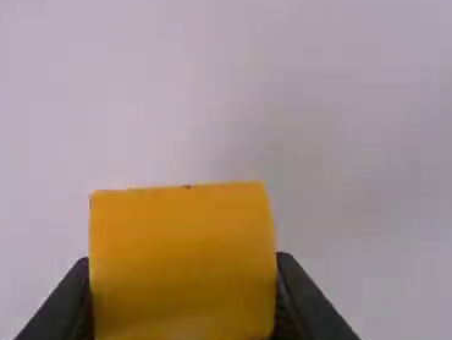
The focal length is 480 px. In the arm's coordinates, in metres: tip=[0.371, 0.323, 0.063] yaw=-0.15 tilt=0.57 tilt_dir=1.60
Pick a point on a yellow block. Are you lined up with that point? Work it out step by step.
Yellow block: at (183, 261)
Spot straight below the gripper: (190, 282)
Offset right in the picture: about 0.002 m
Offset up in the picture: about 0.007 m
Picture right, in the arm's axes = (cos(yaw), sin(yaw)) = (cos(-0.15), sin(-0.15)) = (0.989, -0.149)
Picture up, in the arm's axes = (-sin(yaw), cos(yaw)) = (0.149, 0.989)
Move = offset right * picture right + offset up * picture up = 0.002 * (0.989, -0.149) + 0.007 * (0.149, 0.989) = (0.003, 0.007) m
Target = tip + move = (0.371, 0.323) + (0.003, 0.007) = (0.374, 0.330) m
Distance to move = sqrt(0.003^2 + 0.007^2) = 0.008 m
Lined up (within 0.02 m)? 0.008 < 0.02, so yes
